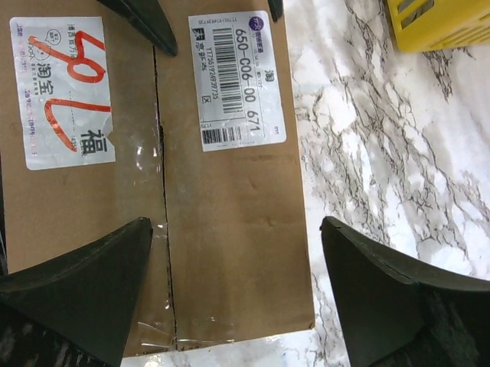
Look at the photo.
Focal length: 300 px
Is the 10 cm opening of the gripper too small for the printed label located at <58, 51>? Return a boolean.
false
To place the printed label located at <58, 51> at the box located at <237, 284>, would a person move it down or up in the picture?
down
Left or right: which way does the printed label located at <58, 51> travel to reach the box located at <237, 284> in this shot?
right
